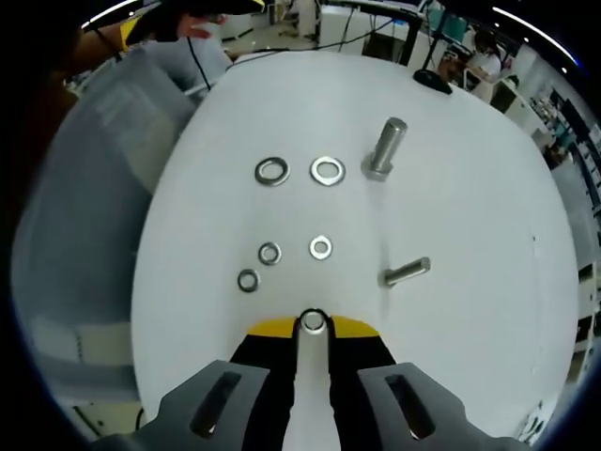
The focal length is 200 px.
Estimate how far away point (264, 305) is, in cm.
14.5
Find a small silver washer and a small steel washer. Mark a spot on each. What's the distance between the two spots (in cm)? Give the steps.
Small silver washer: pixel (324, 160), depth ~ 19.5 cm
Small steel washer: pixel (274, 160), depth ~ 19.4 cm
Gap in the image plane ~ 5.1 cm
Depth gap = 19.5 - 19.4 = 0.1 cm
Total distance = sqrt(gap in the image plane**2 + depth gap**2) = sqrt(5.1**2 + 0.1**2) = 5.1 cm
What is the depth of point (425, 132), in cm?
22.8
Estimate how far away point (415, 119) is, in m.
0.237
